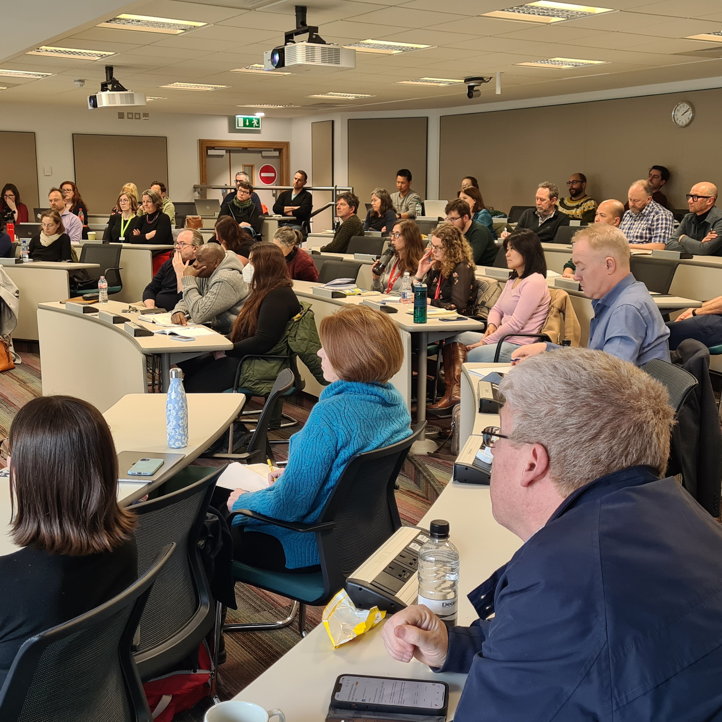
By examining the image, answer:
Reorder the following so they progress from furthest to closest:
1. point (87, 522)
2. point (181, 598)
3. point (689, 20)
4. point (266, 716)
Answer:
point (689, 20), point (181, 598), point (87, 522), point (266, 716)

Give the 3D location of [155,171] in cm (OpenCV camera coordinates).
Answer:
(-406, -373, 1515)

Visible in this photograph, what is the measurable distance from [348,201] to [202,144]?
8.49 meters

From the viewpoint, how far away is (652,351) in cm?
312

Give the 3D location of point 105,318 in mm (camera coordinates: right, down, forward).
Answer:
(-1645, -272, 4938)

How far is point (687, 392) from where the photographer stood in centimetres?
245

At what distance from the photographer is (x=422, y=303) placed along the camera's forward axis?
4633mm

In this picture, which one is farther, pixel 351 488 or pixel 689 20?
pixel 689 20

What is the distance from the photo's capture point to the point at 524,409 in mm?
1120

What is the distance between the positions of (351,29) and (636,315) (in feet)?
15.2

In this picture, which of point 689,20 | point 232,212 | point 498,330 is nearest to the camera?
point 498,330

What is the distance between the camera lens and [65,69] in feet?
29.2

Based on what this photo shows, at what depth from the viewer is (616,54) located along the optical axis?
776 cm

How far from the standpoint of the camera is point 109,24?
6.38 meters

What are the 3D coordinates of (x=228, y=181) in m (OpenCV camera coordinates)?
(-2.80, -3.81, 16.30)

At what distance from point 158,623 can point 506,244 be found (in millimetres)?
3741

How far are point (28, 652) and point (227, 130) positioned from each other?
15.7 m

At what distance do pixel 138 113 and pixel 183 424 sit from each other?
13.2 metres

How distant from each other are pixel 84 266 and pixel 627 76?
6.85 metres

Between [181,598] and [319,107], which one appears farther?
[319,107]

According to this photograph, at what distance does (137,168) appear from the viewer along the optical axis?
1494cm

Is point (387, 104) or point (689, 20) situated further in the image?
point (387, 104)

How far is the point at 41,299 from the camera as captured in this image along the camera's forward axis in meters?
7.53
